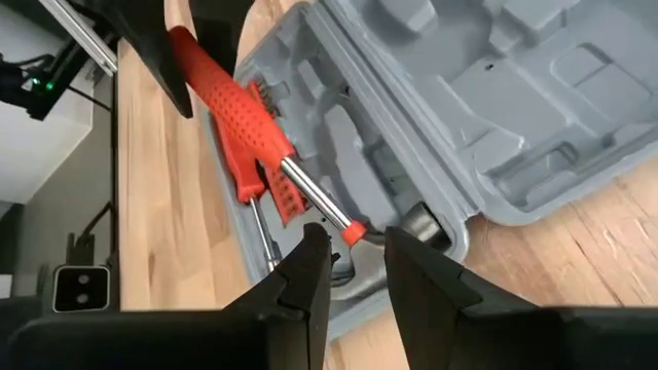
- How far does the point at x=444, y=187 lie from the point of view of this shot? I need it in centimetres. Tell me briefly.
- Depth: 15 centimeters.
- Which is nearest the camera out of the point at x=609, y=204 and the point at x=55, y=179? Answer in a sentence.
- The point at x=609, y=204 sits closer.
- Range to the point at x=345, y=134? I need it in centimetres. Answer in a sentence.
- The point at x=345, y=134 sits about 19 centimeters away.
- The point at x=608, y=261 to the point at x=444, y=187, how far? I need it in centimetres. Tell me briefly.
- Somewhere around 7 centimeters.
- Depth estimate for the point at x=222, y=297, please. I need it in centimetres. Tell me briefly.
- Close to 24 centimeters.
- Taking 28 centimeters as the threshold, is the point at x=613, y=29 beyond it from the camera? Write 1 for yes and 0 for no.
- 0
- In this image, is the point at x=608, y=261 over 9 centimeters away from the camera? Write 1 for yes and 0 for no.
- 1
